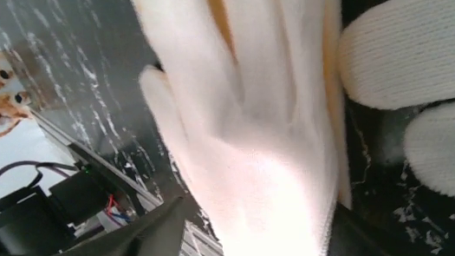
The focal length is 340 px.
Measured from the fingertips, the glove at (449, 45) is 3.8 in away.
